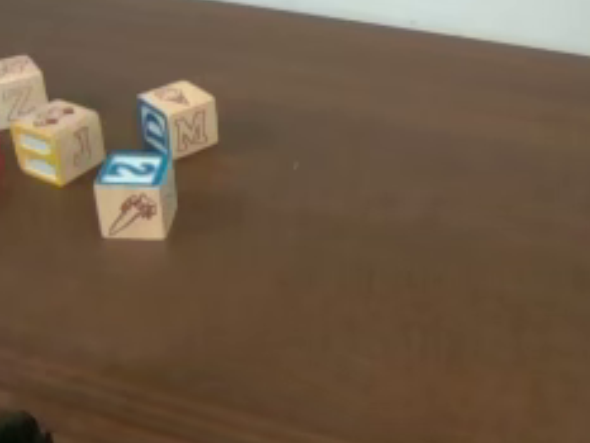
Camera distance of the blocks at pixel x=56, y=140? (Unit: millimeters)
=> Around 435 mm.
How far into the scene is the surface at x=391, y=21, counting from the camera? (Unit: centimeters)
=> Around 62.7 cm.
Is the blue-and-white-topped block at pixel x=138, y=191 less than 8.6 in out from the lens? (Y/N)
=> N.
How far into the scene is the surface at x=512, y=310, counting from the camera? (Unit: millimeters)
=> Around 359 mm.
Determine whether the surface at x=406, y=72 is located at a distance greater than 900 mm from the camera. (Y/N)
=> N.
